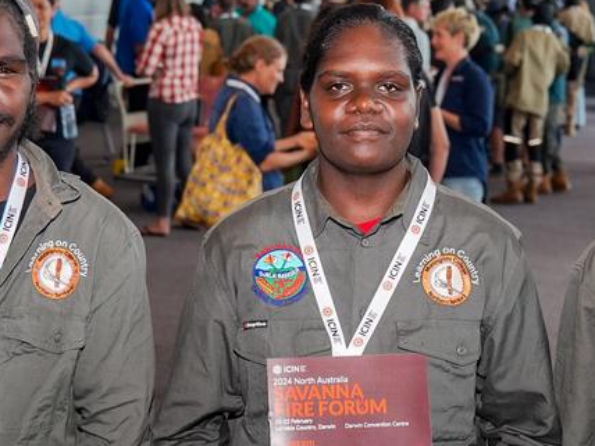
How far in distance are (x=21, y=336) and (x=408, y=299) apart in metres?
0.82

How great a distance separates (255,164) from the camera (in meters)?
8.66

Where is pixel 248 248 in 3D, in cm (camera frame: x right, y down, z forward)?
(-11, 6, 289)

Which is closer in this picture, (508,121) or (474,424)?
(474,424)

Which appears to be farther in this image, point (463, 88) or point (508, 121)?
point (508, 121)

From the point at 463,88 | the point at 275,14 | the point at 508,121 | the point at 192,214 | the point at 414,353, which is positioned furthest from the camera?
the point at 275,14

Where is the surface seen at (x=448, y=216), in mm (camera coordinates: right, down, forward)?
(333, -15, 2890)

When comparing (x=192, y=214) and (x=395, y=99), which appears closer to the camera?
(x=395, y=99)

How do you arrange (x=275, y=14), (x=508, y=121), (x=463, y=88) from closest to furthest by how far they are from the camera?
(x=463, y=88) < (x=508, y=121) < (x=275, y=14)

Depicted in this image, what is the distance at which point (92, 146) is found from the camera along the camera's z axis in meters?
17.1

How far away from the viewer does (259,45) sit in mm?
8383

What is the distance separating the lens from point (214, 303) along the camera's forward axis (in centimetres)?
287

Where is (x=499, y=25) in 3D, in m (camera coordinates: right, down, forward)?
(3.08, -3.01, 19.86)

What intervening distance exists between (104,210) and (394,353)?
0.72 m

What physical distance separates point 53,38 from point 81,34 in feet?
9.96

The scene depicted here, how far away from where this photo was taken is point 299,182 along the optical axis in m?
3.00

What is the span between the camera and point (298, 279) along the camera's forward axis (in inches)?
112

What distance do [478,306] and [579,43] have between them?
50.6 feet

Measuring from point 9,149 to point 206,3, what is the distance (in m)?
15.9

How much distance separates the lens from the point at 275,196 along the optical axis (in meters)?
2.99

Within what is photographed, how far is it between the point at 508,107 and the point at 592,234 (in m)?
1.80

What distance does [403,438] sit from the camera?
269 cm

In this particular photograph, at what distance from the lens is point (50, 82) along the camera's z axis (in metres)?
8.36
